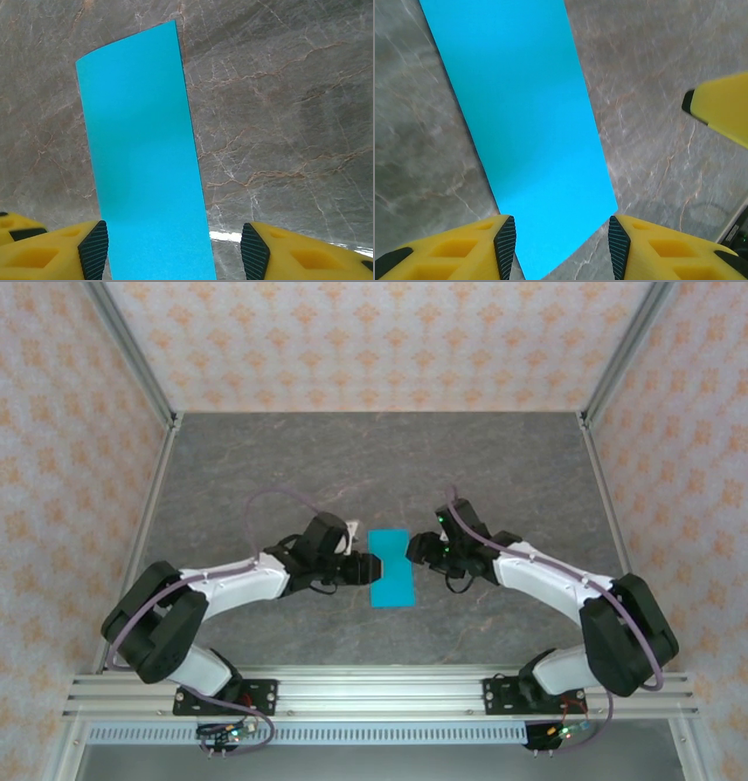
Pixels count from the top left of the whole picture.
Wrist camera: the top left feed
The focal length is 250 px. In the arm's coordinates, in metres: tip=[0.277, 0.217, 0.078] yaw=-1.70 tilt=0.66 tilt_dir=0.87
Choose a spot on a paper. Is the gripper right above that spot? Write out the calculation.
Paper: at (143, 167)
Going straight down, the gripper lands at: (232, 188)
Offset right in the picture ≈ -0.065 m
Offset up in the picture ≈ 0.006 m
Picture right, in the arm's axes = (cos(yaw), sin(yaw)) = (cos(-1.70), sin(-1.70)) = (-0.129, -0.992)
Picture up, in the arm's axes = (-sin(yaw), cos(yaw)) = (0.992, -0.129)
Move = offset right * picture right + offset up * picture up = -0.065 * (-0.129, -0.992) + 0.006 * (0.992, -0.129) = (0.014, 0.064) m
Goal = tip + move = (0.277, 0.217) + (0.014, 0.064) = (0.291, 0.281) m
Length of the move = sqrt(0.014^2 + 0.064^2) = 0.066 m
Lined up (within 0.02 m)? 0.066 >= 0.02, so no
